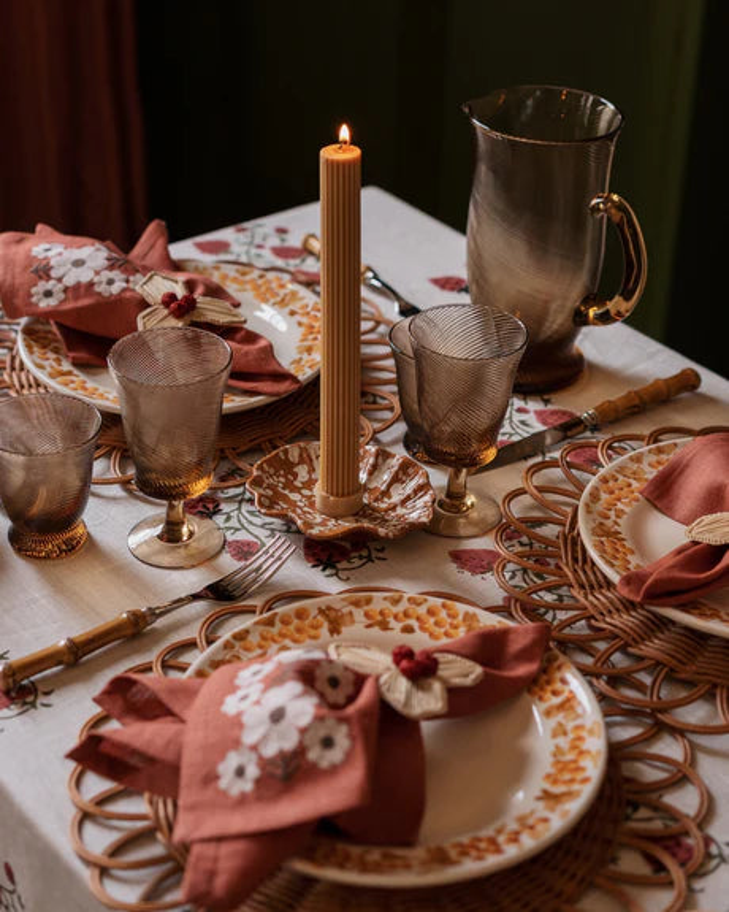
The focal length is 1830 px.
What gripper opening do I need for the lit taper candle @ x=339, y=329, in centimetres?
around 2.3 cm
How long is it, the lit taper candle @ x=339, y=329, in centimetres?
around 25.7 cm
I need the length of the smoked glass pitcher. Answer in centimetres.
around 23.3 cm
